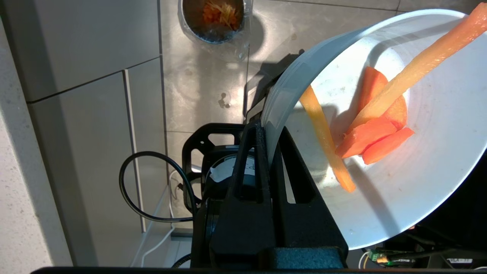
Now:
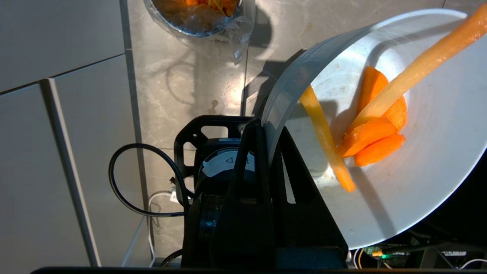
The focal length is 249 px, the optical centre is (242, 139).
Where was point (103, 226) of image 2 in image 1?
[144, 179]
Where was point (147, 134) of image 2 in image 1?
[171, 120]
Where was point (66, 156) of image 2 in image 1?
[129, 121]
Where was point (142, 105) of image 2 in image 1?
[167, 97]
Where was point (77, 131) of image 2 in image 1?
[134, 106]
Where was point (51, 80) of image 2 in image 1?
[126, 71]
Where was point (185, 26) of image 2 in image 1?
[206, 37]
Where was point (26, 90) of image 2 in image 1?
[115, 75]
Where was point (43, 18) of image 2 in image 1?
[124, 33]
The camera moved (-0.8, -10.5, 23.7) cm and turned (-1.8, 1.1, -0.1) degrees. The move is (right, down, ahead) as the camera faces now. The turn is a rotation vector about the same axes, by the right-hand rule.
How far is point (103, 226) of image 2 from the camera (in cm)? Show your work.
Same point in image 1: (144, 179)
Lens distortion: small
Corrected for the turn = (144, 179) rotated by (1.8, -1.1, 0.1) degrees = (139, 171)
Disparity in y = 171 - 226 = -55 px
Pixels from centre = 171 - 139 = 32 px
Depth = (focal length * move down - pixels from centre * move ahead) / disparity = (249 * (-10.5) - 32 * 23.7) / (-55) = (-2614.5 - 758.4) / (-55) = -3372.9 / (-55) = 61.3 cm
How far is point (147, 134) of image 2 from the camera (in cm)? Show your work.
Same point in image 1: (171, 120)
Lens distortion: small
Corrected for the turn = (171, 120) rotated by (1.8, -1.1, 0.1) degrees = (166, 112)
Disparity in y = 112 - 134 = -22 px
Pixels from centre = 112 - 139 = -27 px
Depth = (focal length * move down - pixels from centre * move ahead) / disparity = (249 * (-10.5) - (-27) * 23.7) / (-22) = (-2614.5 - (-639.9)) / (-22) = -1974.6 / (-22) = 89.8 cm
